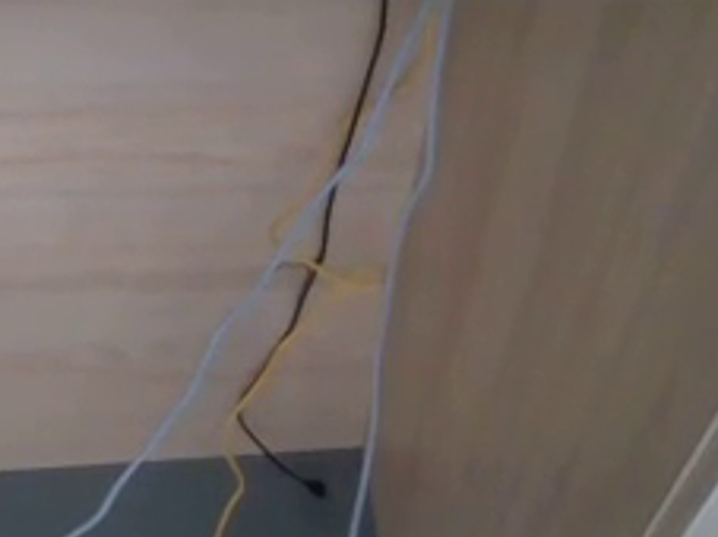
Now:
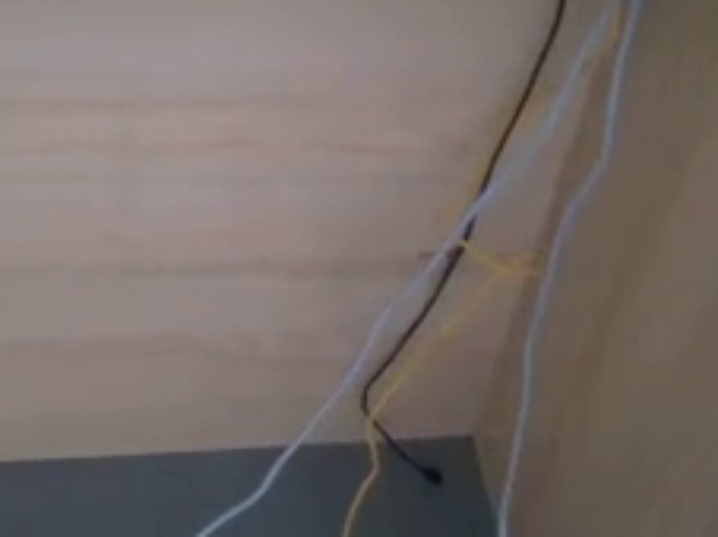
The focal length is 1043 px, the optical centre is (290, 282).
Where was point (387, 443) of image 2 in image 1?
[263, 457]
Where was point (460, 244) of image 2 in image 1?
[316, 254]
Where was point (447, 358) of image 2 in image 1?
[319, 371]
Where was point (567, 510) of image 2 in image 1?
[423, 528]
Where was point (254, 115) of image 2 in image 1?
[79, 127]
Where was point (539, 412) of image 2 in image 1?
[401, 427]
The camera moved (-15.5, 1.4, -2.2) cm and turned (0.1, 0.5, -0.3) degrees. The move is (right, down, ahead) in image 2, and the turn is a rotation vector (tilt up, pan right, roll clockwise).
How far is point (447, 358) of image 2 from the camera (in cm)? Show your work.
Same point in image 1: (319, 371)
Lens distortion: small
Corrected for the turn = (319, 371) rotated by (-0.1, -0.5, 0.3) degrees = (309, 373)
Disparity in x = 309 − 447 = -138 px
Pixels from centre = 309 − 290 = 19 px
Depth = (focal length × move right − pixels from centre × move ahead) ÷ disparity = (1043 × (-15.5) − 19 × (-2.2)) ÷ (-138) = (-16166.5 − (-41.8)) ÷ (-138) = -16124.7 ÷ (-138) = 116.8 cm
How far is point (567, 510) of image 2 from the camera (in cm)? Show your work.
Same point in image 1: (423, 528)
Lens distortion: small
Corrected for the turn = (423, 528) rotated by (-0.1, -0.5, 0.3) degrees = (413, 530)
Disparity in x = 413 − 567 = -154 px
Pixels from centre = 413 − 290 = 123 px
Depth = (focal length × move right − pixels from centre × move ahead) ÷ disparity = (1043 × (-15.5) − 123 × (-2.2)) ÷ (-154) = (-16166.5 − (-270.6)) ÷ (-154) = -15895.9 ÷ (-154) = 103.2 cm
